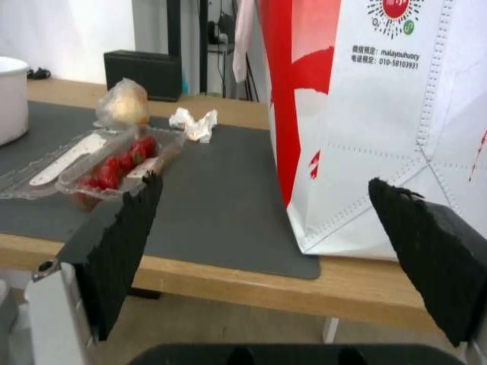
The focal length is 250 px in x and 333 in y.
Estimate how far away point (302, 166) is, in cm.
26.3
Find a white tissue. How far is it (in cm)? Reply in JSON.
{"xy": [198, 131], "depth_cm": 54.3}
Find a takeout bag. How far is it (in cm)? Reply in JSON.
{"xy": [378, 82], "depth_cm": 21.9}
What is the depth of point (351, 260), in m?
0.284
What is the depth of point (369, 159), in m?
0.240
